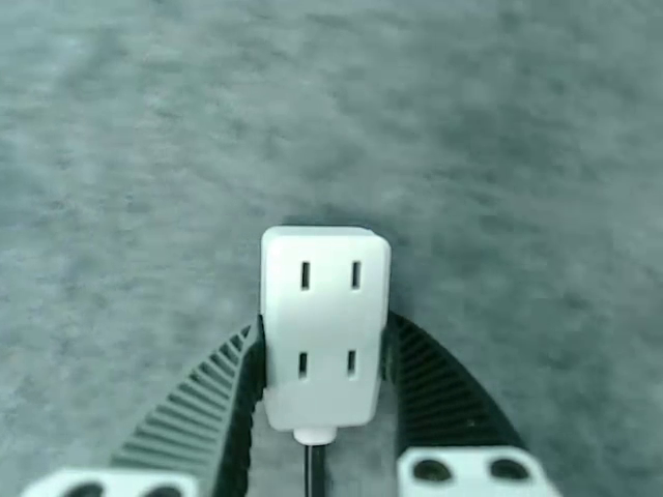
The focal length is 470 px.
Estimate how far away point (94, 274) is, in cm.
13.9
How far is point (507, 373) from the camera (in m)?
0.150
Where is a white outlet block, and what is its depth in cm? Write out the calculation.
Pixel: (324, 311)
Opposite edges: (265, 328), (384, 330)
Size in the image = √((384 − 265)² + (330 − 328)²) = 119 px
Physical size ≈ 2.9 cm
Depth = focal length × physical size ÷ size in the image = 470 × 2.9 ÷ 119 = 11.5 cm
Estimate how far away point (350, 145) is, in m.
0.147
